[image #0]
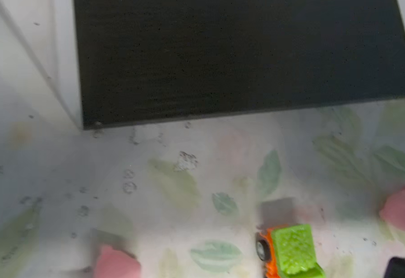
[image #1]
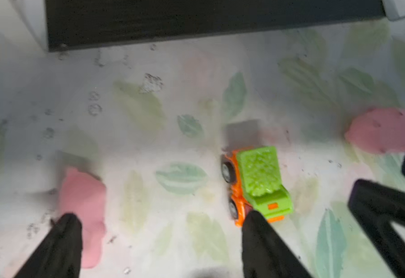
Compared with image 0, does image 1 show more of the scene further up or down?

down

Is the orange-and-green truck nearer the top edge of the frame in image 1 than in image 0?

yes

